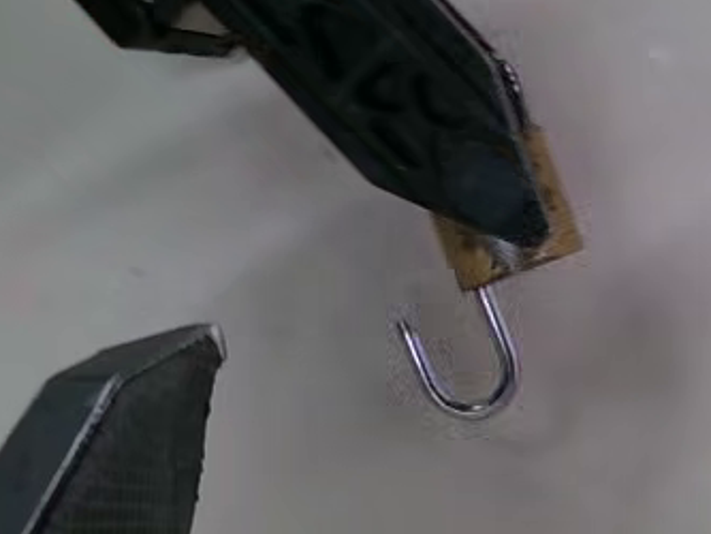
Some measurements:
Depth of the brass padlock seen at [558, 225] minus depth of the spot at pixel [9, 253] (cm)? Roughly -4.0 centimetres.
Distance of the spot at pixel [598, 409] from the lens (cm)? Roughly 14.9 centimetres.
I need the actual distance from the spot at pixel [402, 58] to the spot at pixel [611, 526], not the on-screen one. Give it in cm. Roughly 8.4 centimetres.
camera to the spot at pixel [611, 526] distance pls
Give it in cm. Roughly 13.8 centimetres.
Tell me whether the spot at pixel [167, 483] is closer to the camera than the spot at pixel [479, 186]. Yes.
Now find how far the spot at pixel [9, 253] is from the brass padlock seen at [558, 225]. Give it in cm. Roughly 11.1 centimetres.
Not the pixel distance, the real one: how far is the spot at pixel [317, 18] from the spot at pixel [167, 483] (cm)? Roughly 7.6 centimetres.
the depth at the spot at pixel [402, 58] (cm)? Roughly 12.7 centimetres.
